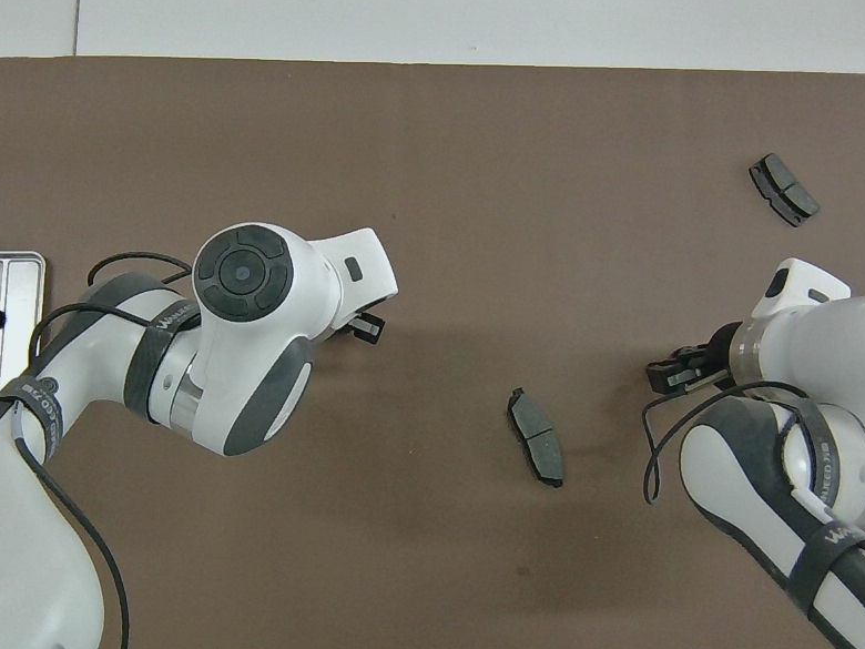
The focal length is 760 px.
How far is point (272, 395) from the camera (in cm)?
56.8
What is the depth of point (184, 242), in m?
0.895
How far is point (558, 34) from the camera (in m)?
0.940
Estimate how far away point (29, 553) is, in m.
0.416
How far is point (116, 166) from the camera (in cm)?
90.1
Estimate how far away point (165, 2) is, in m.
0.939
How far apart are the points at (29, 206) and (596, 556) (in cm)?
77.1
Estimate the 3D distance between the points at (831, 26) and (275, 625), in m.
0.983
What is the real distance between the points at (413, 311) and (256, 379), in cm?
35.7
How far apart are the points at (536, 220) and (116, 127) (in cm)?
51.6
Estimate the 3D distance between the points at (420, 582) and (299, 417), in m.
0.230
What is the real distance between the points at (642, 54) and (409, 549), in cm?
66.1
